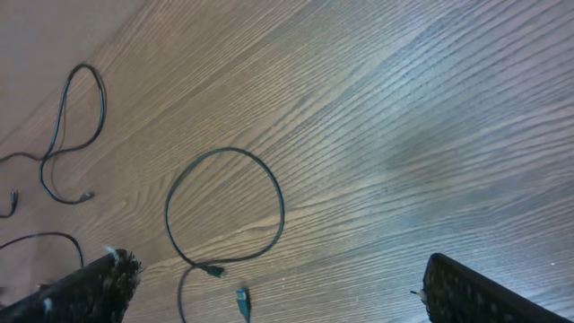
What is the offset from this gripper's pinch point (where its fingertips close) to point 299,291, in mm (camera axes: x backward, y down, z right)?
(-288, 138, 20)

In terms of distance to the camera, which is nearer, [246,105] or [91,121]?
[246,105]

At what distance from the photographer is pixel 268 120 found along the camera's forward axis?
380 millimetres

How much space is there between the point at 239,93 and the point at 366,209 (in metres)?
0.222

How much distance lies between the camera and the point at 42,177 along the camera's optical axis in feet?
1.944

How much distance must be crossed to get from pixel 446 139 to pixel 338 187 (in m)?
0.127

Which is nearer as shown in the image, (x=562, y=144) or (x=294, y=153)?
(x=562, y=144)

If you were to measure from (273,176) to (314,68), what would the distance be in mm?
144

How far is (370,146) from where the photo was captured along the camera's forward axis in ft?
1.087

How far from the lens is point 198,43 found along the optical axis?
41.3 centimetres

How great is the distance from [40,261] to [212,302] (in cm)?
45.4

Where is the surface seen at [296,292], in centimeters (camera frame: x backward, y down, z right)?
(-38.5, 17.6, 1.6)

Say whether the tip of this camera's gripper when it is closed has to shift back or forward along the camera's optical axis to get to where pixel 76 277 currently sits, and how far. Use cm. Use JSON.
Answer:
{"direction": "back", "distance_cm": 2.3}

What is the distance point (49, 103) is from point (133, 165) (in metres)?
0.249

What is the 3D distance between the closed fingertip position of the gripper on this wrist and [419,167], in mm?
264

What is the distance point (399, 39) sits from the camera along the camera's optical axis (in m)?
0.310

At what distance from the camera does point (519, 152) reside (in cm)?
27.7

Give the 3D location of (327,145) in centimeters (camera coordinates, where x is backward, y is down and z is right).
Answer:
(-35.1, -1.7, 5.2)

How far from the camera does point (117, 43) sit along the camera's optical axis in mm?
477

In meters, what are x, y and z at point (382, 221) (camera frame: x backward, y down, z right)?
(-0.333, 0.070, 0.113)

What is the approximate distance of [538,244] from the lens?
0.278 metres

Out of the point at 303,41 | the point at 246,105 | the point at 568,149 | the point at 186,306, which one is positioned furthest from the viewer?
the point at 186,306

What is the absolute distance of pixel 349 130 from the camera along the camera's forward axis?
0.340m

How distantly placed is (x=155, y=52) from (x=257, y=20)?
0.180 metres

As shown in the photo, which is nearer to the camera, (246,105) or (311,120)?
(311,120)

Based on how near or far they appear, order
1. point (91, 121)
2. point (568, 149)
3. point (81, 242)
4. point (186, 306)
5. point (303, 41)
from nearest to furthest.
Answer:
point (568, 149) → point (303, 41) → point (186, 306) → point (91, 121) → point (81, 242)

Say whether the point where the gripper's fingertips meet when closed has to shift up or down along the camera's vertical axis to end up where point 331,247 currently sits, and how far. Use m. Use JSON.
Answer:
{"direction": "down", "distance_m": 0.073}
